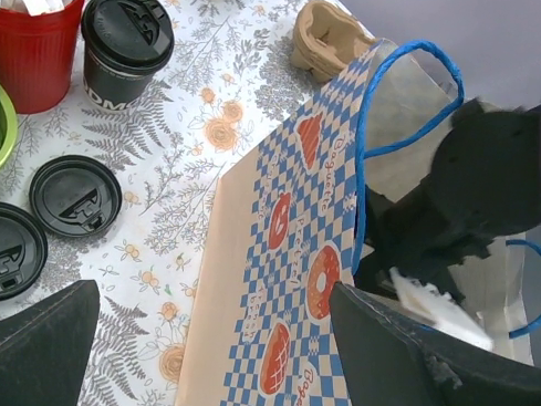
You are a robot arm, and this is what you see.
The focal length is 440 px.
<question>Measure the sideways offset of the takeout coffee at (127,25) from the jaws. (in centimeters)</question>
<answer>left by 8.7 cm</answer>
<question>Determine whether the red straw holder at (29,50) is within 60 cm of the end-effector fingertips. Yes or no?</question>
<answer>yes</answer>
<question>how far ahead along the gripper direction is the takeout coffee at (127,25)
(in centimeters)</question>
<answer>about 33.6 cm</answer>
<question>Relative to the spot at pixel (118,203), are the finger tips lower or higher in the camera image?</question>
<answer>lower</answer>
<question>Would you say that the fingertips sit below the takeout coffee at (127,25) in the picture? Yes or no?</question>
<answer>yes</answer>
